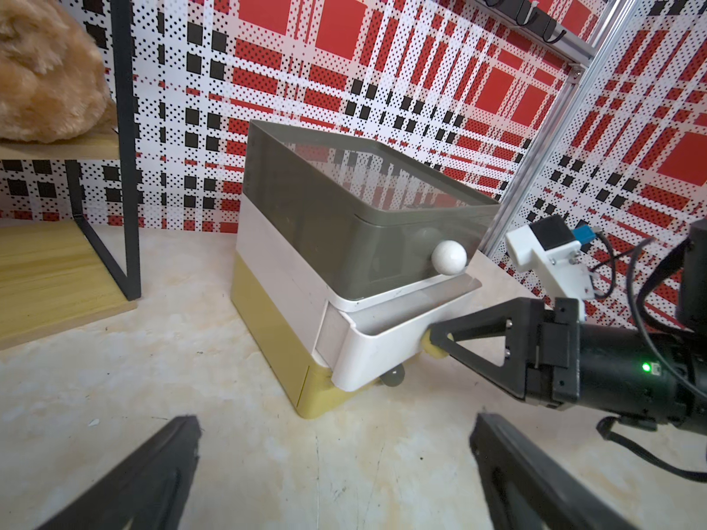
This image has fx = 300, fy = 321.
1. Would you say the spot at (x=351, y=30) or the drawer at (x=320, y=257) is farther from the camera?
The spot at (x=351, y=30).
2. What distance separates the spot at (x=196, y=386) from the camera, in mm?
286 mm.
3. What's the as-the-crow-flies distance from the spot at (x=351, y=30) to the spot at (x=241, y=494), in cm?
57.0 cm.
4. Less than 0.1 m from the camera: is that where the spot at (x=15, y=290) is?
No.
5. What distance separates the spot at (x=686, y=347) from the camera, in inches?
7.9 in.
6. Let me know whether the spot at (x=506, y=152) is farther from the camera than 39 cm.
Yes.
